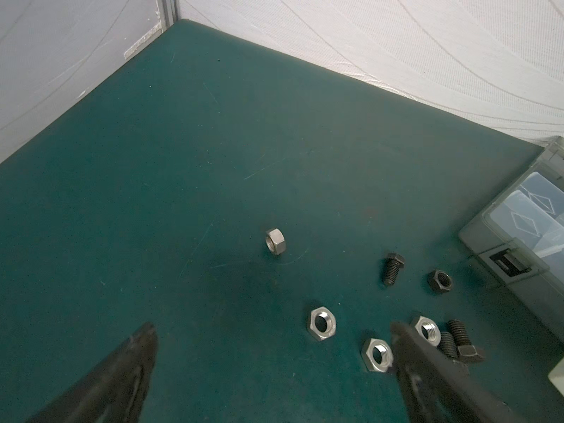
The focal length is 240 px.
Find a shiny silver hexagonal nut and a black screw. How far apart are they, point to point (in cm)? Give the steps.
Shiny silver hexagonal nut: pixel (322, 314), depth ≈ 21.9 cm
Black screw: pixel (395, 262), depth ≈ 25.6 cm
Gap across the image ≈ 9.4 cm
Depth gap = 25.6 - 21.9 = 3.7 cm
Straight-line distance = √(gap across the image² + depth gap²) = √(9.4² + 3.7²) = 10.1 cm
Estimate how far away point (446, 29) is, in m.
0.383
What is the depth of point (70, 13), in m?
0.321
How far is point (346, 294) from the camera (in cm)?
24.2
